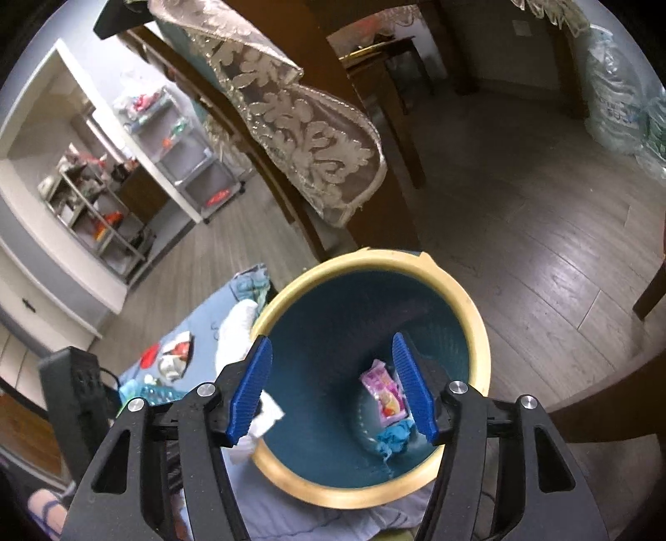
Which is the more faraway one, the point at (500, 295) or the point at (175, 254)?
The point at (175, 254)

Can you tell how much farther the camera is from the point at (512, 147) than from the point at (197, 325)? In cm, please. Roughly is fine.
23 centimeters

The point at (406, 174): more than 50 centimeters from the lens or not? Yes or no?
Yes

